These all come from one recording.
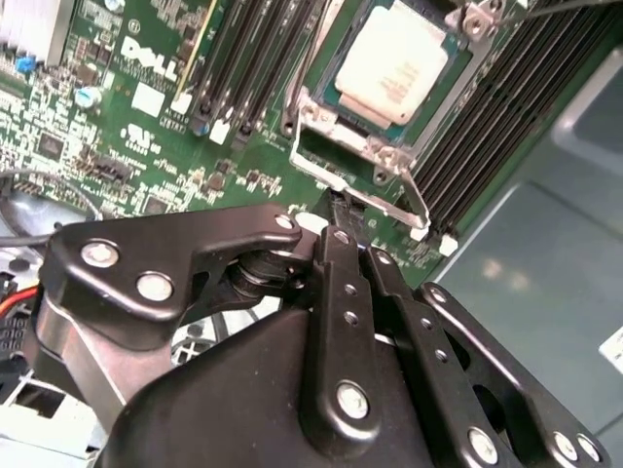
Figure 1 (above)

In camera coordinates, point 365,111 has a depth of 7.4 inches.
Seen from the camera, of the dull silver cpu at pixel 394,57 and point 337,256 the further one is the dull silver cpu at pixel 394,57.
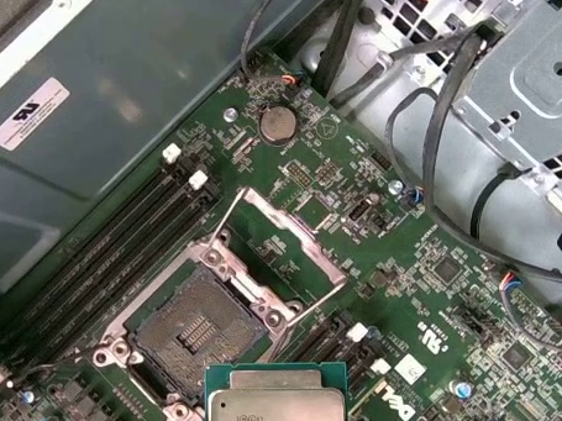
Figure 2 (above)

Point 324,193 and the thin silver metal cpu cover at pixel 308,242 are 1.2 inches apart.
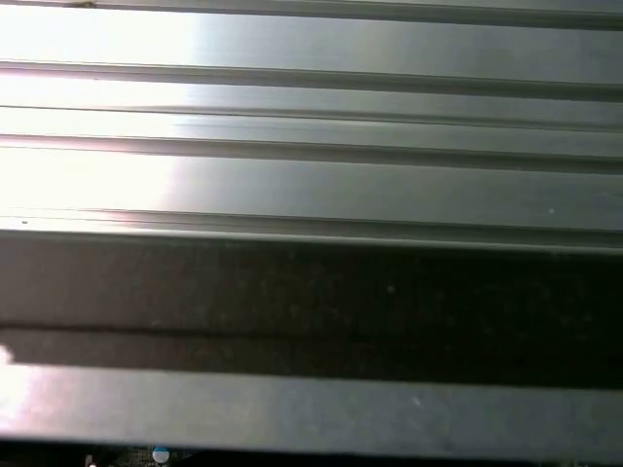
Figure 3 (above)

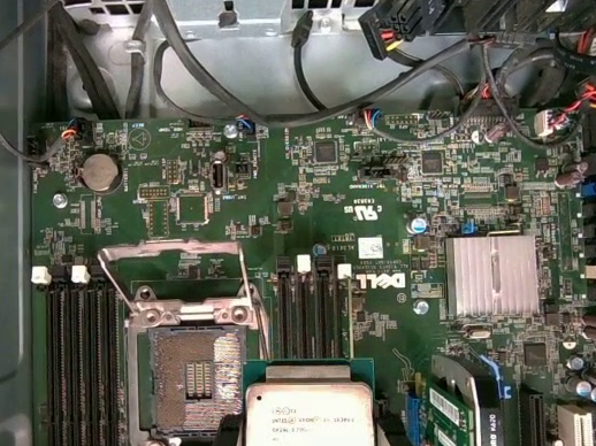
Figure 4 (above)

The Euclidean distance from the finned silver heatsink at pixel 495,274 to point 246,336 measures 5.3 inches.
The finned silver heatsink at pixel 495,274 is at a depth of 9.5 inches.
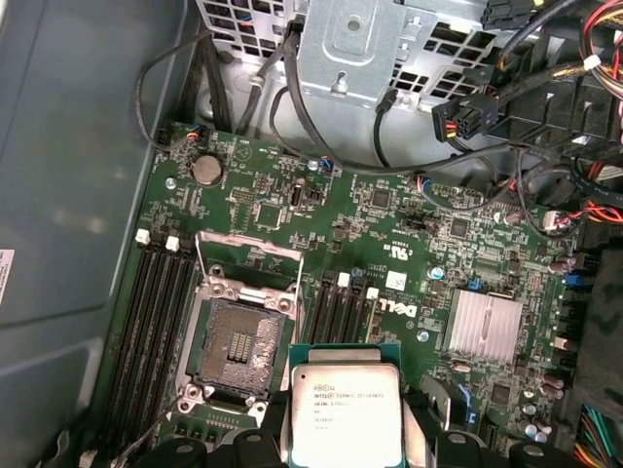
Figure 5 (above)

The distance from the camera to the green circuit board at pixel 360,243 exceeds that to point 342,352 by 4.3 inches.
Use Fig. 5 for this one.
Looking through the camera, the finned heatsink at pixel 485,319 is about 10.2 inches away.
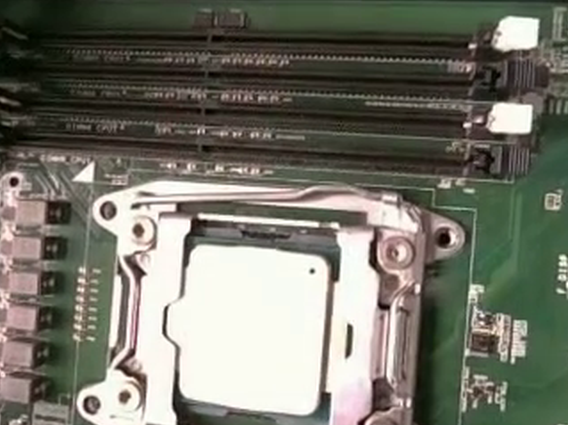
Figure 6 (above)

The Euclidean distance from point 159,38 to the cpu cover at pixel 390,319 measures 4.0 inches.
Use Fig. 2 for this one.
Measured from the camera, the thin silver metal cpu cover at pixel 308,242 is 10.6 inches away.
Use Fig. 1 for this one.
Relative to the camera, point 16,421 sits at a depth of 6.8 inches.
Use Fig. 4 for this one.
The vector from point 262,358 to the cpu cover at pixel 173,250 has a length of 3.0 inches.
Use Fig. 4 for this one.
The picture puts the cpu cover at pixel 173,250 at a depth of 9.6 inches.
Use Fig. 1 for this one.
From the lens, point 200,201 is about 8.3 inches away.
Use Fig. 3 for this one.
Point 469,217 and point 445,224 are 0.6 inches apart.
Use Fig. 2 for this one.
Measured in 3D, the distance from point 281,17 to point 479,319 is 7.8 inches.
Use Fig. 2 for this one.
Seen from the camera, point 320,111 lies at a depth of 11.1 inches.
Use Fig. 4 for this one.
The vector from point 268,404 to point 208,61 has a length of 7.8 inches.
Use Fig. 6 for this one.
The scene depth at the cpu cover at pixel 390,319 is 7.1 inches.
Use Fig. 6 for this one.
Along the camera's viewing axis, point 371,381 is 7.1 inches out.
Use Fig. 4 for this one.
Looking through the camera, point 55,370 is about 9.2 inches away.
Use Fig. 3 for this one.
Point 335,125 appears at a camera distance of 8.5 inches.
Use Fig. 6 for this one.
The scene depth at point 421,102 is 7.3 inches.
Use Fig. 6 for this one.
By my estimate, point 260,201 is 7.6 inches from the camera.
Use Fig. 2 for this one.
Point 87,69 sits 6.7 inches from the camera.
